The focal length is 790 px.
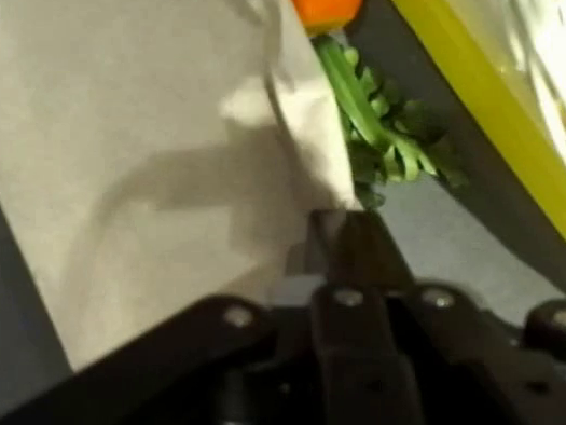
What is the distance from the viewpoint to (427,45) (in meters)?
0.258

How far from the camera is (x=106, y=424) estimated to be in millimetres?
95

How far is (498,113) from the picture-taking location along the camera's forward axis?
24.5 centimetres

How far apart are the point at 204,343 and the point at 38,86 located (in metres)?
0.145

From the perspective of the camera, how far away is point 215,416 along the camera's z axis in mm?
123

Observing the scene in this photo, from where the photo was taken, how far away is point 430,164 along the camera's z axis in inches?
10.61

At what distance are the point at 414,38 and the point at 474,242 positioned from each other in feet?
0.241

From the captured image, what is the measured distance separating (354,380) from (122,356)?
3.2 cm

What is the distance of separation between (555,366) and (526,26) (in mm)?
83

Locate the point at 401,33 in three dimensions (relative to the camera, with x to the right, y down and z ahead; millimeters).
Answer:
(40, -60, 270)

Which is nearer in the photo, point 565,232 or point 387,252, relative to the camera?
point 387,252

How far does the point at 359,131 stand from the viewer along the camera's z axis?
0.829 ft

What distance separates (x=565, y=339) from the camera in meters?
0.122

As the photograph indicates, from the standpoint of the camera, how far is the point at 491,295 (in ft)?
0.937

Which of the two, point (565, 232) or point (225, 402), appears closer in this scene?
point (225, 402)

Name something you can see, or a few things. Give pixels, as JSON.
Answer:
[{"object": "folded brown napkin", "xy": [133, 64]}]

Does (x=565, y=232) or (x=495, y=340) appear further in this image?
(x=565, y=232)

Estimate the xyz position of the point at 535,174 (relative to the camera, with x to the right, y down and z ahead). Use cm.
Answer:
(7.9, -1.2, 25.7)
